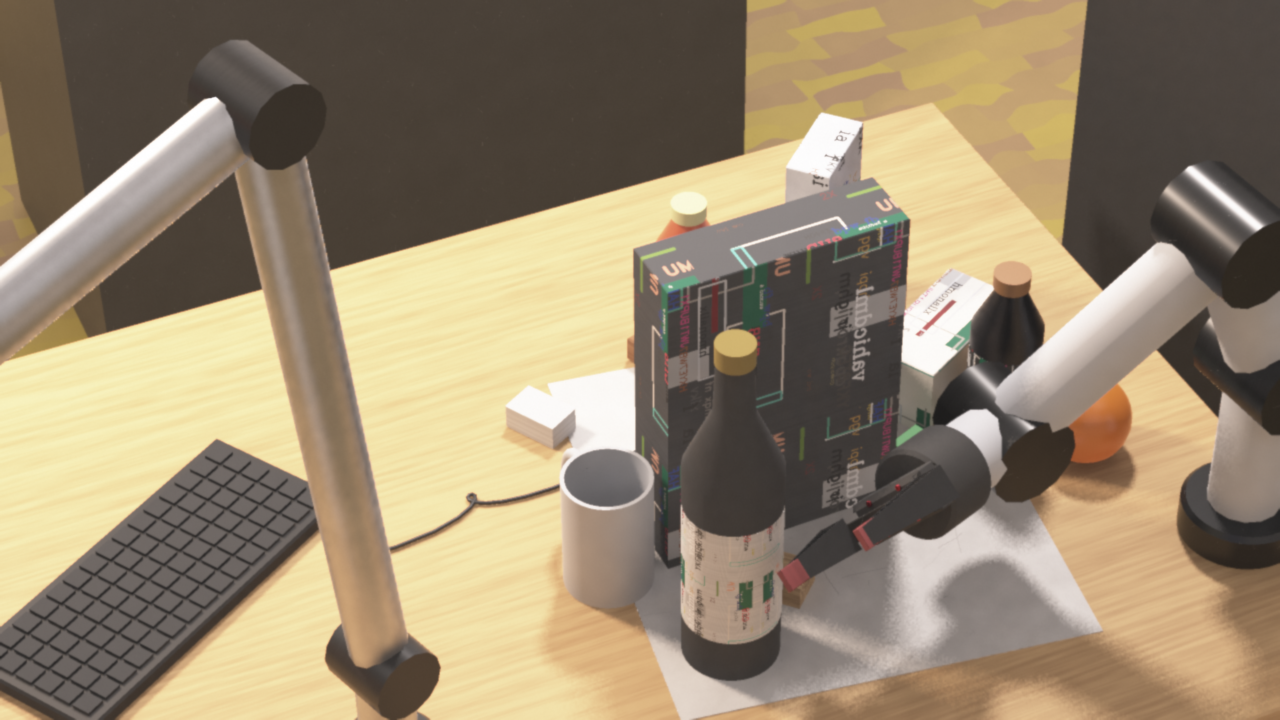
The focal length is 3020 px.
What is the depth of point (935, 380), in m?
2.444
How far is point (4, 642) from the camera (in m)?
2.288
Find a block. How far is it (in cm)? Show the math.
Pixel: (540, 417)
Edges: (510, 402), (571, 432)
Apparent size = √((571 - 510)² + (432 - 402)²) = 68 px
True size ≈ 5.6 cm
Distance = focal length · true size / apparent size = 3020 · 5.6 / 68 = 248.7 cm
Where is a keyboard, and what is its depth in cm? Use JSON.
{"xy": [154, 585], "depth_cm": 233.3}
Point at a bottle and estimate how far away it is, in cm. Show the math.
Pixel: (732, 526)
Edges: (681, 504), (784, 504)
Apparent size = 784 - 681 = 103 px
True size ≈ 7.4 cm
Distance = focal length · true size / apparent size = 3020 · 7.4 / 103 = 217.0 cm
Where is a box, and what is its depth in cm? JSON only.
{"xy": [805, 329], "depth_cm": 226.9}
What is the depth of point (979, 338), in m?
2.386
